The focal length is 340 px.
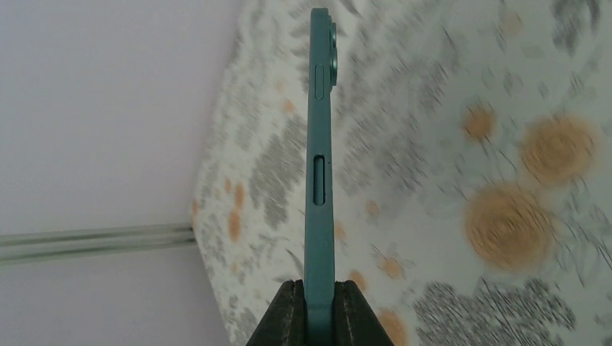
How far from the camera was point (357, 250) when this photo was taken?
245 mm

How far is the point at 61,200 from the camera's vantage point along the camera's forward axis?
478mm

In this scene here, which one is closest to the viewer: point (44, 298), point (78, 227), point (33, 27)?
point (33, 27)

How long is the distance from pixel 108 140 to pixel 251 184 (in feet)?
0.711

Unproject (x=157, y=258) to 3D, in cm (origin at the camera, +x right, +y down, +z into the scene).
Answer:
(-24.2, 13.9, 55.9)

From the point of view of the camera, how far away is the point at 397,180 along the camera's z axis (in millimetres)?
216

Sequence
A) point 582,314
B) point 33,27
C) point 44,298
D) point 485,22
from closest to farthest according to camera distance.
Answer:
point 582,314, point 485,22, point 33,27, point 44,298

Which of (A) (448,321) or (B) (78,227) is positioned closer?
(A) (448,321)

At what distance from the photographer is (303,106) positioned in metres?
0.305

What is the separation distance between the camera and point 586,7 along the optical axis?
0.448 feet

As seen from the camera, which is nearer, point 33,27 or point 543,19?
point 543,19

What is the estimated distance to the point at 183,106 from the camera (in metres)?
0.472

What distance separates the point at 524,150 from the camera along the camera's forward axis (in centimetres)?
15.5

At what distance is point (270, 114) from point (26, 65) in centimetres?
26.4

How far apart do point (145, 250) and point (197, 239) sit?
3.83 inches

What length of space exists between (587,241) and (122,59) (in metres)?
0.453

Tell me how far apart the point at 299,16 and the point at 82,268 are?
0.465m

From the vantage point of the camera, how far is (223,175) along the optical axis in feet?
1.505

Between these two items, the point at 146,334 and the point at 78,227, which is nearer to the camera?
the point at 146,334

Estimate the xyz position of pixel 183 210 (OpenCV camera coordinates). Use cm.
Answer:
(-21.0, 6.4, 59.1)

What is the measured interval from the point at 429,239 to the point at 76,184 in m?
0.476

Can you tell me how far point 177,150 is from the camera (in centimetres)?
51.2

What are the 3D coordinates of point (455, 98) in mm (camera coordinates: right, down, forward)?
(81, -40, 184)
